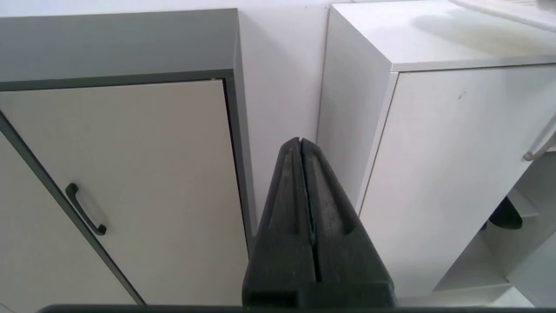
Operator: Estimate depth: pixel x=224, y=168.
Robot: 0.26 m.
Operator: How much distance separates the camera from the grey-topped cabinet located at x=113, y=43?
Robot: 0.25 m.
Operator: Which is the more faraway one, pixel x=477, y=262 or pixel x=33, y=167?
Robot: Pixel x=477, y=262.
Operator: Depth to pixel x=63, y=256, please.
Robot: 0.33 m.
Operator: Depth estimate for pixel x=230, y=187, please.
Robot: 0.28 m.
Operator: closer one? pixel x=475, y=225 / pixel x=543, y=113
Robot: Pixel x=543, y=113.
